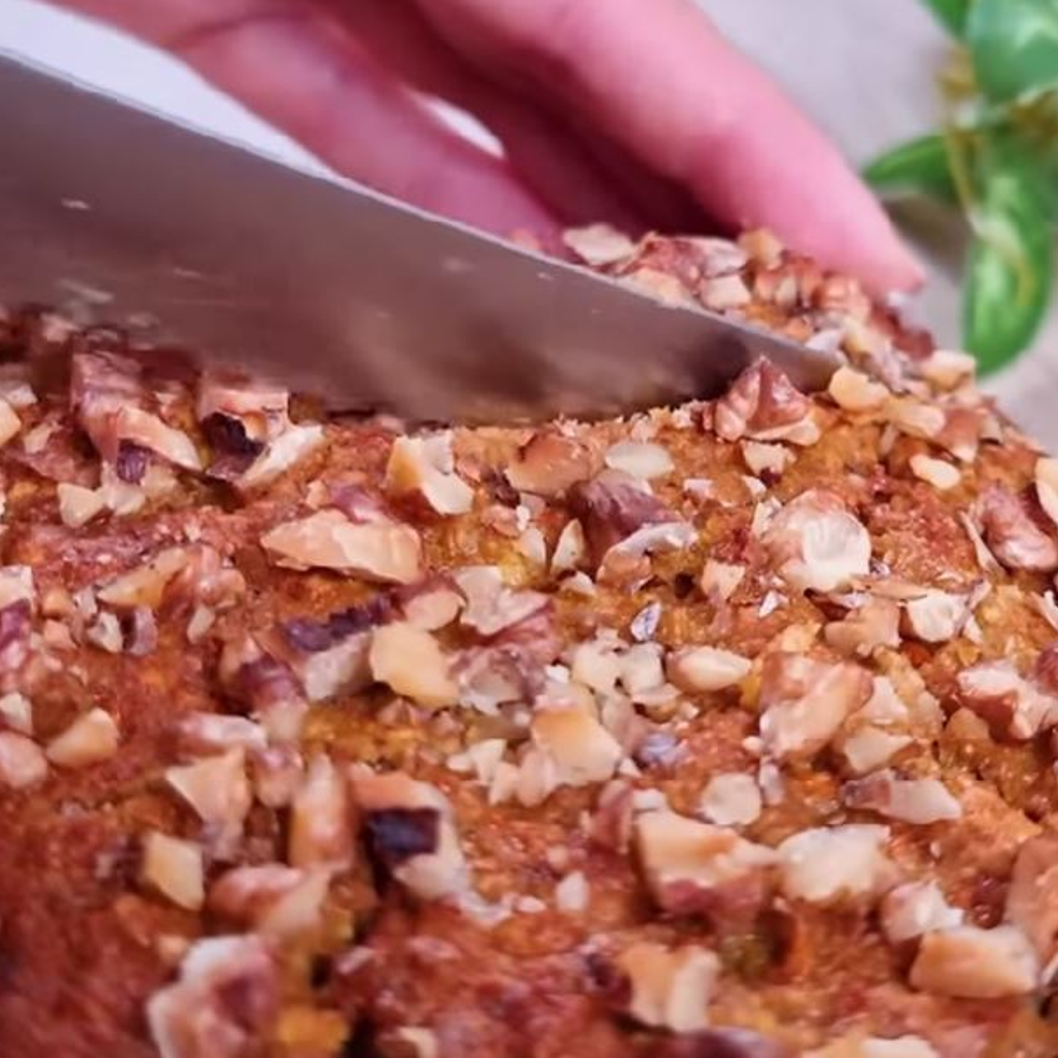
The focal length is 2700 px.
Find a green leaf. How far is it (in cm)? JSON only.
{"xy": [1006, 267], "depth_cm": 32.2}
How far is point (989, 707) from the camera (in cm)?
20.4
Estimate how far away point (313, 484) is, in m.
0.21
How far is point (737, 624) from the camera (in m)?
0.21
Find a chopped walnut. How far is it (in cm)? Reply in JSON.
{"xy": [348, 547], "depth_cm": 20.2}
